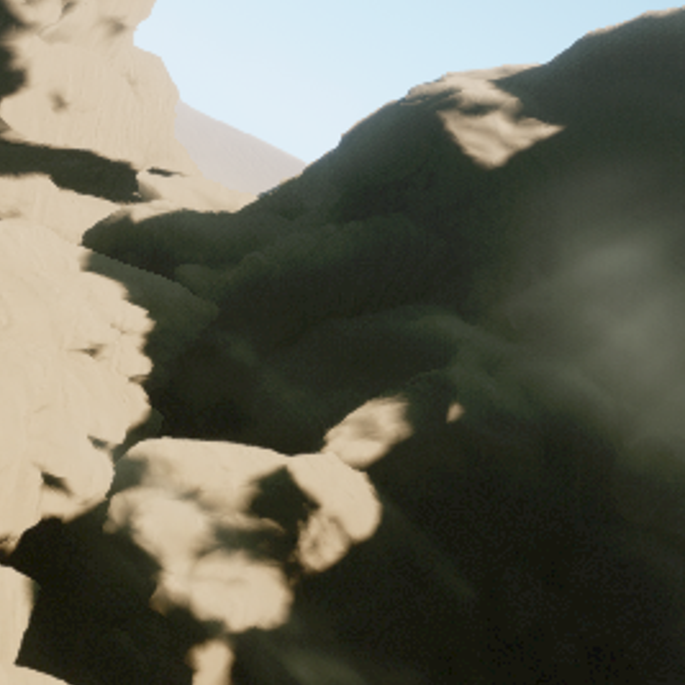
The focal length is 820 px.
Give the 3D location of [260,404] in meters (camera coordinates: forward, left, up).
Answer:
(40.88, 3.70, -3.09)

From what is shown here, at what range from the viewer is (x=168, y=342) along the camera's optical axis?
4279cm

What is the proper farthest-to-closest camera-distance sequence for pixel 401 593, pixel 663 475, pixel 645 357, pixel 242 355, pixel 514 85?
pixel 514 85, pixel 242 355, pixel 645 357, pixel 663 475, pixel 401 593

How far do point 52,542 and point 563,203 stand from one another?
30.3m

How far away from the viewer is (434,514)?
3287cm

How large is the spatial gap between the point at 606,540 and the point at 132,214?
38535mm

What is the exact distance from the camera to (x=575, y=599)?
104ft

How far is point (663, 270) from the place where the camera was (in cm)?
4103

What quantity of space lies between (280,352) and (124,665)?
16.6 meters

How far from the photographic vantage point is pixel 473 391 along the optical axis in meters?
35.2

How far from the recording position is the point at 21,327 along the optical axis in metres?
37.5

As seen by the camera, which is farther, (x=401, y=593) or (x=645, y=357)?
(x=645, y=357)

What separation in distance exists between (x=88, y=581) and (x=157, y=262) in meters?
26.7

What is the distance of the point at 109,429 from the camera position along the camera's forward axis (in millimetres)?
35669

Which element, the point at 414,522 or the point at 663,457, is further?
the point at 663,457

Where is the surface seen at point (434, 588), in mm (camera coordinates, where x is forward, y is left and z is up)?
(30181, -3600, -9252)

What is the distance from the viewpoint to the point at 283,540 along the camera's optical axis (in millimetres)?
28561

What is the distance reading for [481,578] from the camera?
31.8 meters

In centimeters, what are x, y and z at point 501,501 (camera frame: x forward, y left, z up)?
(3326, -675, -665)

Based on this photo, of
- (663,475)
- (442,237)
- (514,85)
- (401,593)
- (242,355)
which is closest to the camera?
(401,593)

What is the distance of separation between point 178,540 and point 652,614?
1796 cm

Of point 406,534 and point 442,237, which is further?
point 442,237

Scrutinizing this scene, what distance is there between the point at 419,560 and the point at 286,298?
2012 cm
